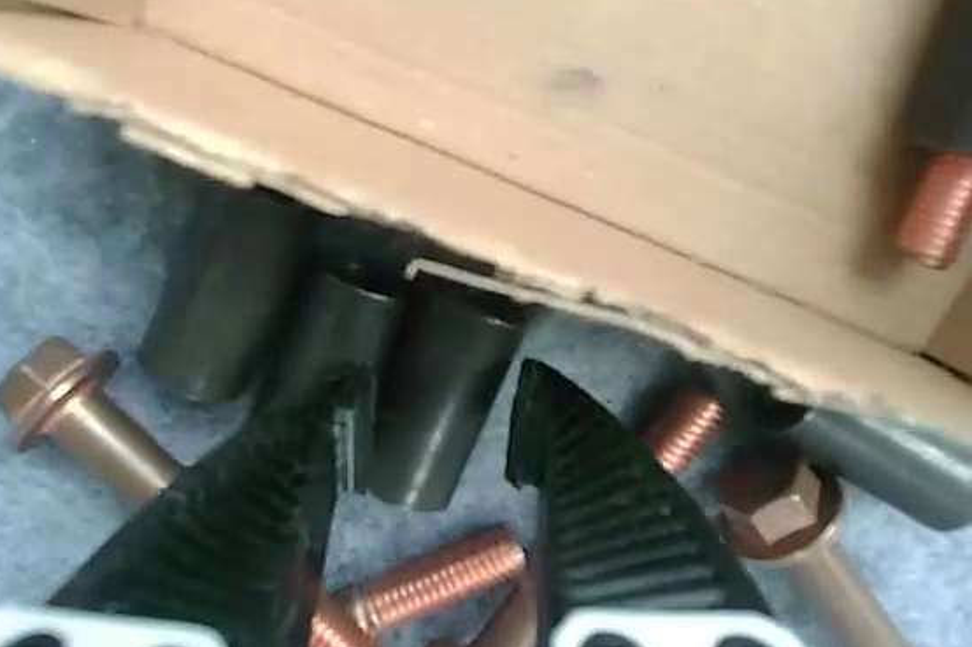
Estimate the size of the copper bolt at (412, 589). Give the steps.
Actual size ~ 3.1 cm
Endpoints: (352, 616), (518, 544)
Apparent size = sqrt((518 - 352)**2 + (616 - 544)**2) = 181 px
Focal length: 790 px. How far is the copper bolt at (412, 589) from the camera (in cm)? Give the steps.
Depth = focal length * actual size / apparent size = 790 * 3.1 / 181 = 13.5 cm
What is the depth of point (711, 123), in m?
0.119
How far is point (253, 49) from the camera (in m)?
0.117
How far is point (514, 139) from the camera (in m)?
0.120
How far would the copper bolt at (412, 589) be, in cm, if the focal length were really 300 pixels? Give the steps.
Depth = focal length * actual size / apparent size = 300 * 3.1 / 181 = 5.1 cm
